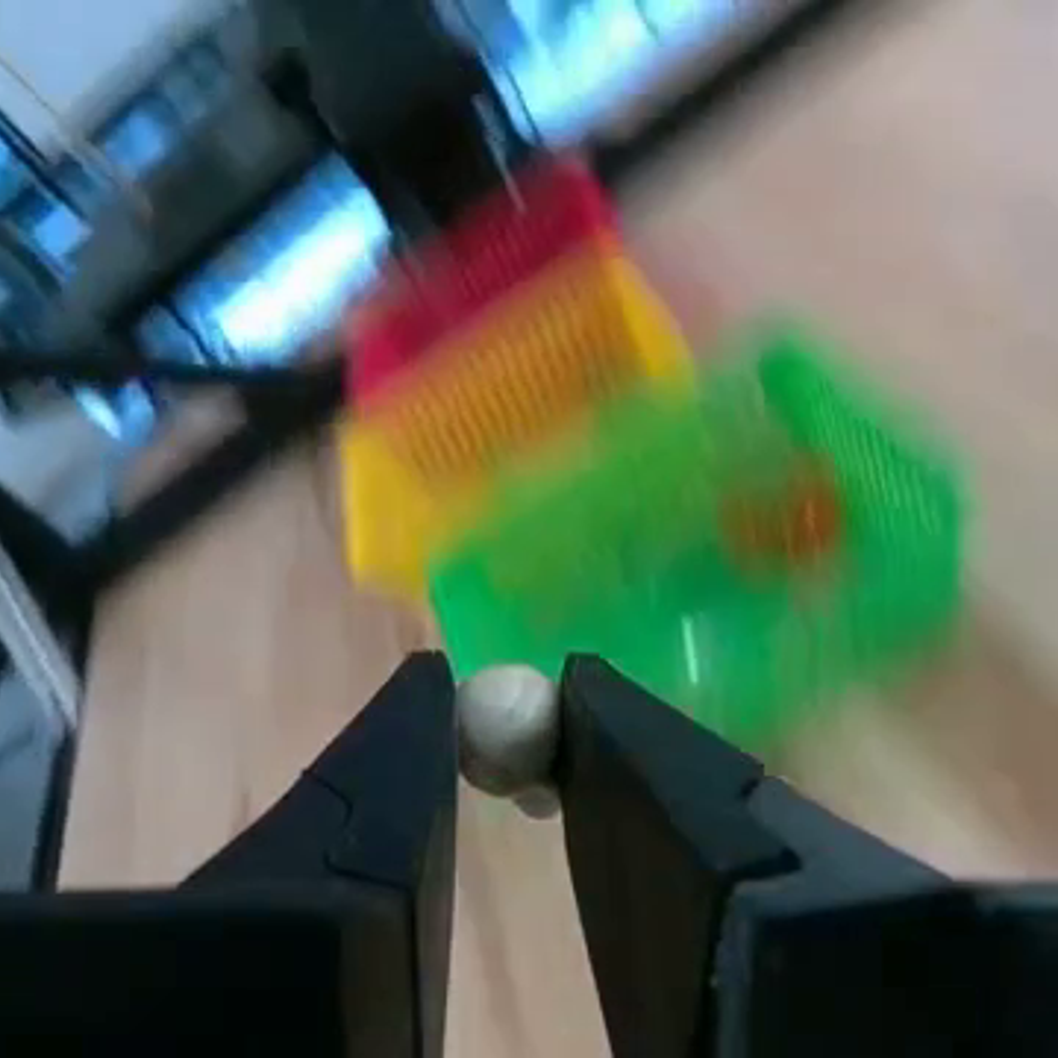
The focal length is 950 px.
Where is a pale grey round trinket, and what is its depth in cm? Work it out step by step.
Location: (501, 724)
Edges: (508, 665), (508, 797)
Span in pixels = 797 - 665 = 132 px
True span ~ 1.4 cm
Depth = focal length * true span / span in pixels = 950 * 1.4 / 132 = 10.1 cm
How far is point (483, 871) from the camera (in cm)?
32.1
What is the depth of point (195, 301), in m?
0.974
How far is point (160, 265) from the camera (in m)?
0.944
